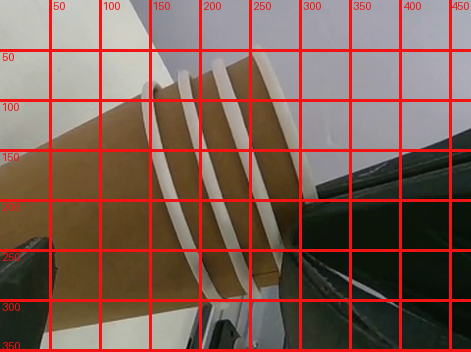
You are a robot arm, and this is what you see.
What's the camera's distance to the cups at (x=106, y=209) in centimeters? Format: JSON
{"value_cm": 15.7}
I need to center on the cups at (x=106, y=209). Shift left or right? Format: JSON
{"value": "left"}
